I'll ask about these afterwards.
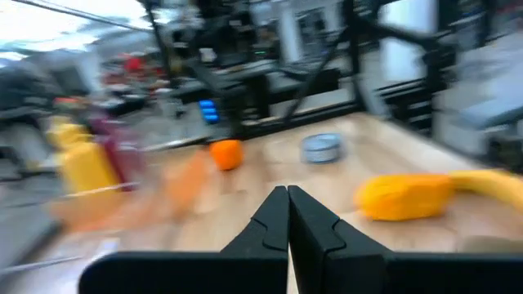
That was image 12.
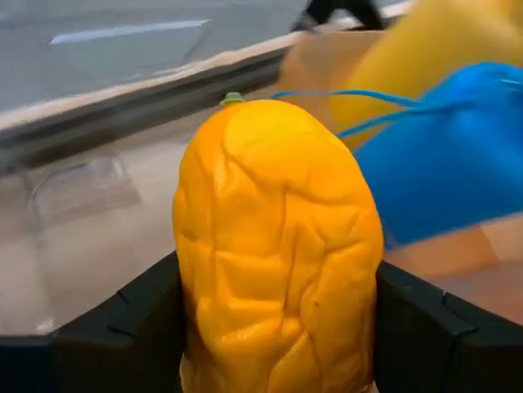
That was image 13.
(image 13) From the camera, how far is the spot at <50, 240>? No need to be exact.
about 0.2 m
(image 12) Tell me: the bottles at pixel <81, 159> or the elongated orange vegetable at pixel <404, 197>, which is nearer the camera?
the elongated orange vegetable
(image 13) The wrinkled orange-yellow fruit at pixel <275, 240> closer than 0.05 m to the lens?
no
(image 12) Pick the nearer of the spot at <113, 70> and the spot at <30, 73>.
the spot at <30, 73>
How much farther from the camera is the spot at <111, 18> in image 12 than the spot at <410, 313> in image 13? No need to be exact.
3.8 m
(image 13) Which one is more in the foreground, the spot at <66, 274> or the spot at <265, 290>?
the spot at <265, 290>
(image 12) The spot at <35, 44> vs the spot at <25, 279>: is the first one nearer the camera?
no
